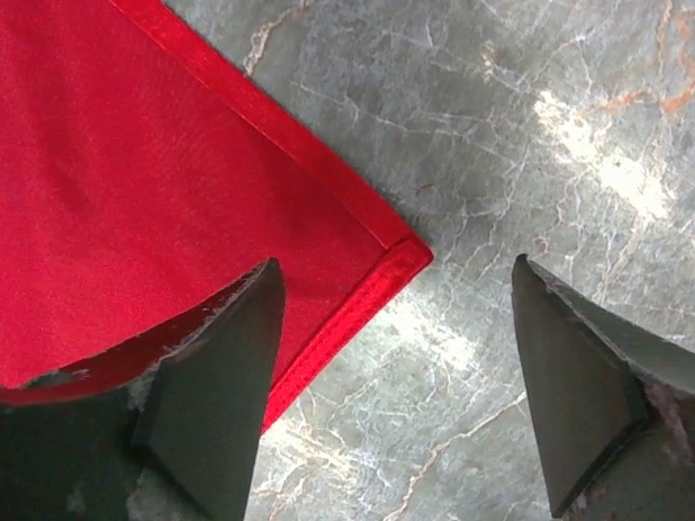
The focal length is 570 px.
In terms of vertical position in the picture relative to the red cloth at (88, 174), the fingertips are further down.
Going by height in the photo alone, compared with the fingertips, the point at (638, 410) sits lower.
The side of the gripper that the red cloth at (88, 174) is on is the left.
